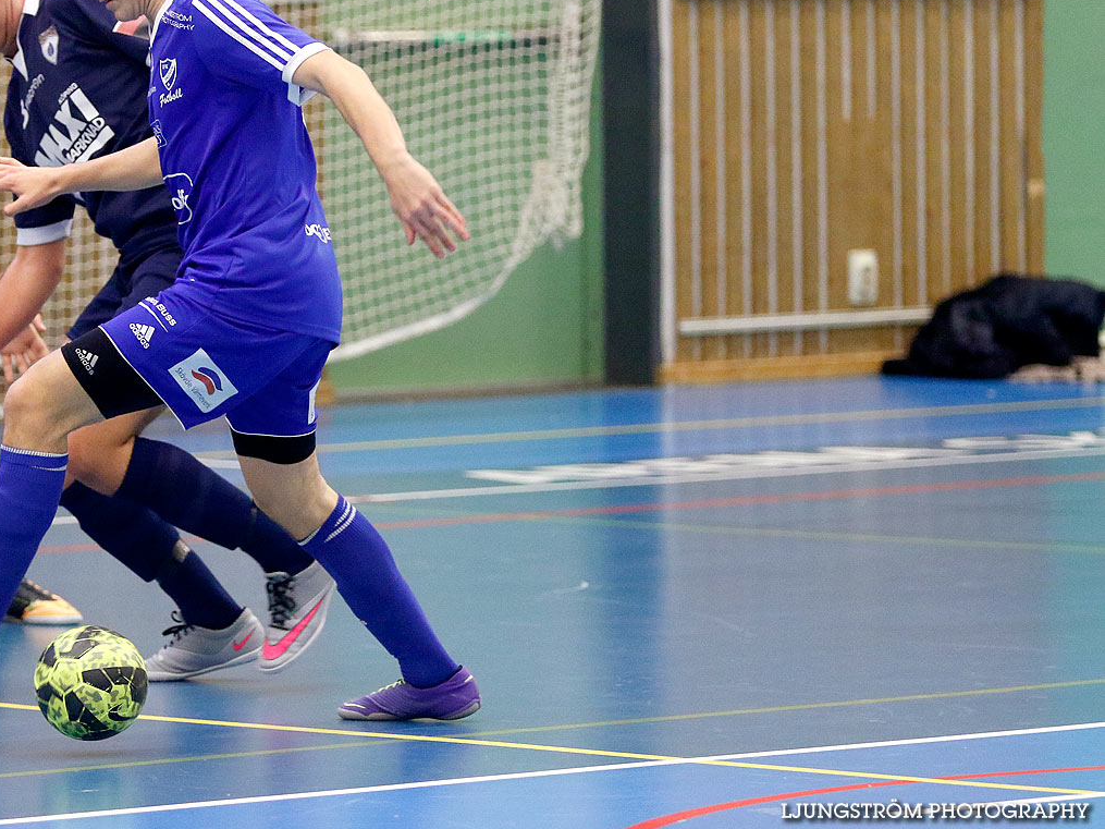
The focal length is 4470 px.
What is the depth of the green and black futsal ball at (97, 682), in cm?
839.1
